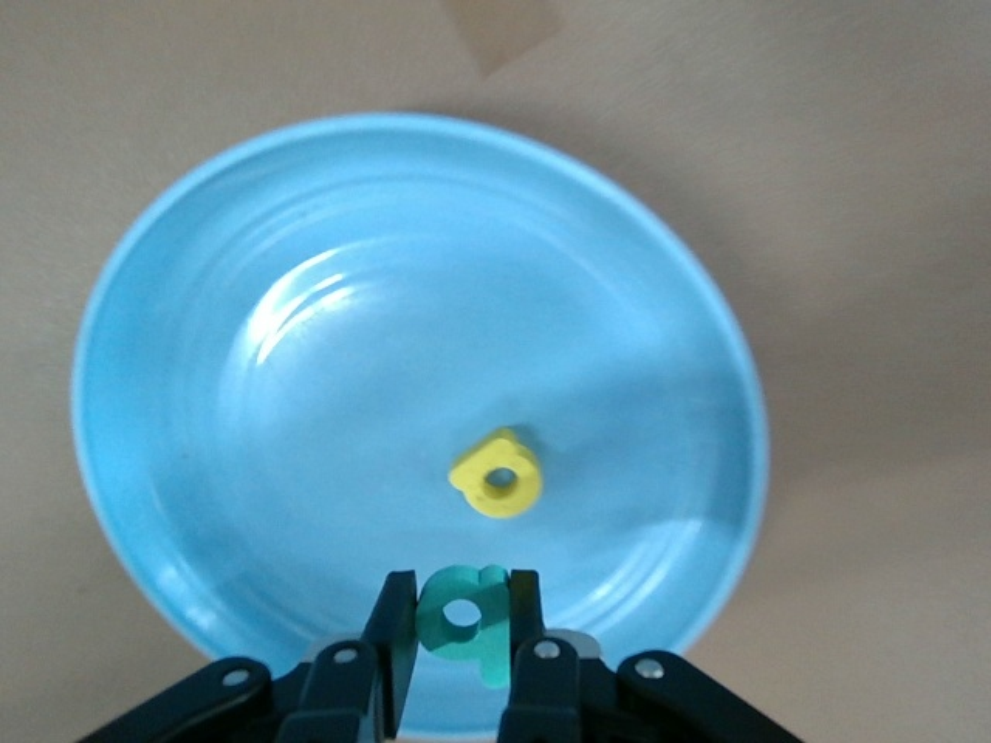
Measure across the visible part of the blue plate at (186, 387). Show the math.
Physical size: about 18.9 cm
Edges: (71, 400), (758, 384)
Size in the image = sqrt((758 - 71)^2 + (400 - 384)^2) = 687 px
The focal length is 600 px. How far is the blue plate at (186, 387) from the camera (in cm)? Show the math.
Depth = focal length * physical size / size in the image = 600 * 18.9 / 687 = 16.5 cm
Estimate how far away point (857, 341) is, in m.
0.172
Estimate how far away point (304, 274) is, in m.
0.173
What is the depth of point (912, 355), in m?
0.172
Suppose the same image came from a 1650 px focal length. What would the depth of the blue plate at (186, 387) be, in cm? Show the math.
Depth = focal length * physical size / size in the image = 1650 * 18.9 / 687 = 45.4 cm
